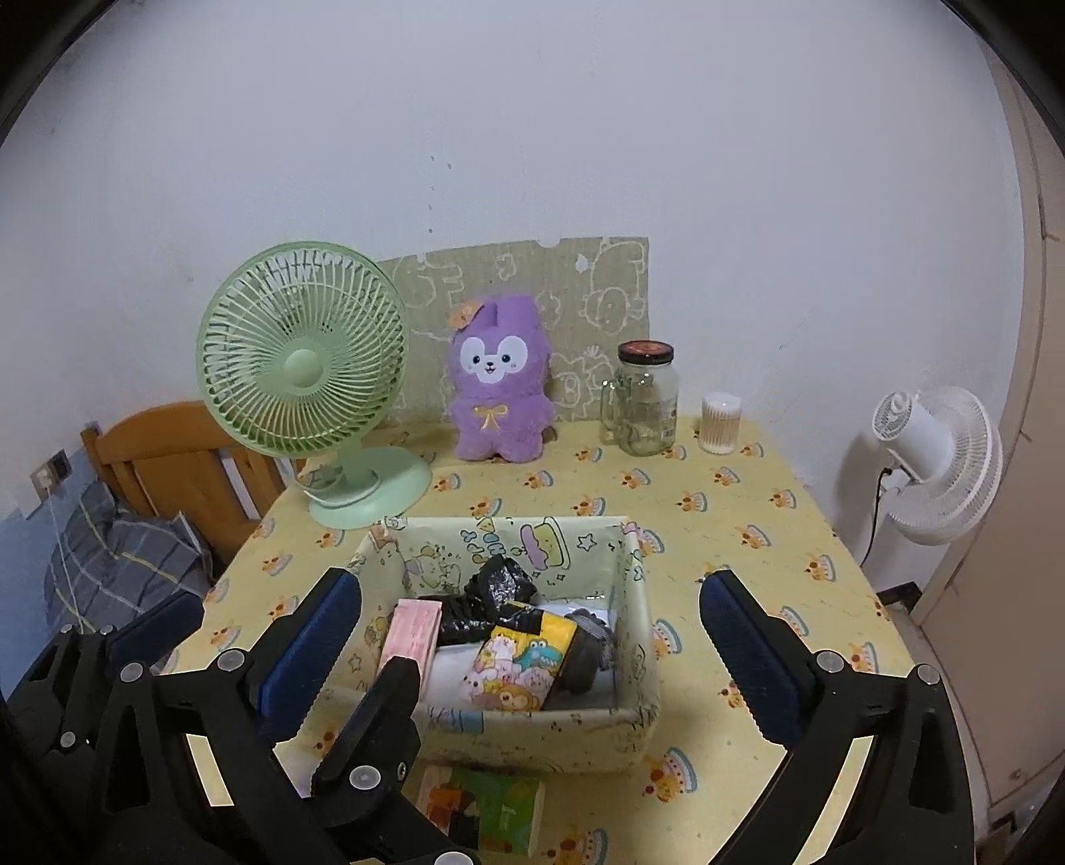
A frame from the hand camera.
**Question:** Grasp planning: width of the purple plush toy seen at (497, 361)? In inches, please. Format: JSON
**Answer:** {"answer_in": 4.8}

**Question:** From end to end, how long is the purple plush toy seen at (497, 361)? In inches, please. Format: JSON
**Answer:** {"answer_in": 8.8}

**Question:** Distance of the colourful tissue pack seen at (516, 668) relative to the purple plush toy seen at (497, 361)? In inches, please. Format: JSON
**Answer:** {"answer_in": 15.1}

